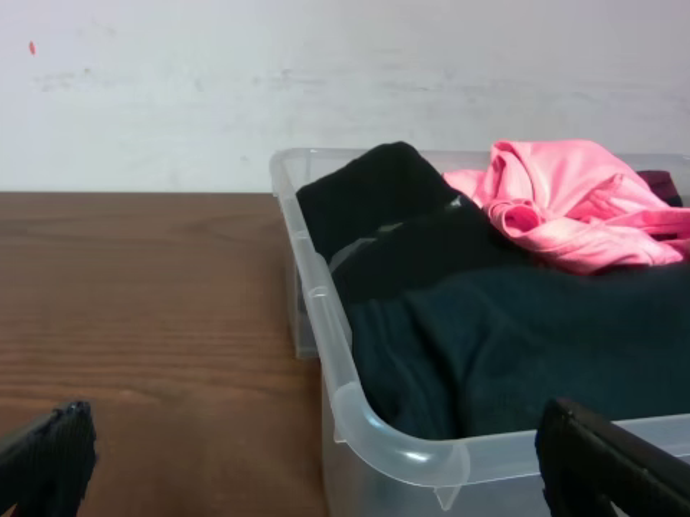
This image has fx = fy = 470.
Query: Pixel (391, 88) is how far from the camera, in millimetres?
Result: 591 mm.
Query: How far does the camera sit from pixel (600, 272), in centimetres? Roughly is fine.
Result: 25 cm.
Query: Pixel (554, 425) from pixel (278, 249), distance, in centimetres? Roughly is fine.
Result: 42 cm.
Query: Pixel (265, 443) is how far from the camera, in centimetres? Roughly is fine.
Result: 29 cm.
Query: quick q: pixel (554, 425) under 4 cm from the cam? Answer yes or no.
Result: No.
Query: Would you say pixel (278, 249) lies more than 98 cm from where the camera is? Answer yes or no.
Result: No.
